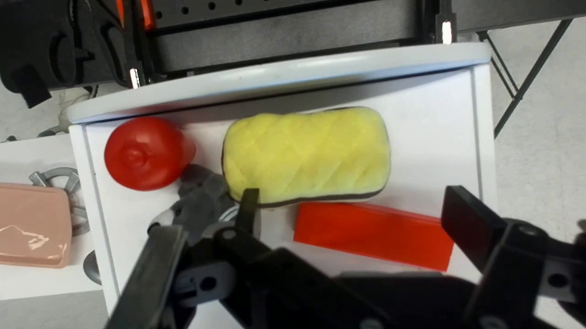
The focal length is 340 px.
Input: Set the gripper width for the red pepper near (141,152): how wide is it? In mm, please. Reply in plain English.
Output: The real width of the red pepper near (141,152) is roughly 41 mm.
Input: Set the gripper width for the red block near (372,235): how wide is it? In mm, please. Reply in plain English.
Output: The real width of the red block near (372,235) is roughly 31 mm.
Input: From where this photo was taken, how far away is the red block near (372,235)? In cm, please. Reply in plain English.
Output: From the lens, the red block near (372,235) is about 19.7 cm away.
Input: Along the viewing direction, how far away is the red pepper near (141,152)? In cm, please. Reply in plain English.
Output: From where the picture was taken, the red pepper near (141,152) is about 16.7 cm away.
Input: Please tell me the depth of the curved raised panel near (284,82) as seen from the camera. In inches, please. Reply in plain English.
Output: The curved raised panel near (284,82) sits 6.1 in from the camera.
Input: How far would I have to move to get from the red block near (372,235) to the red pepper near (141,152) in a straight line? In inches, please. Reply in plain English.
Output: Taking depth into account, the red block near (372,235) and the red pepper near (141,152) are 5.3 in apart.
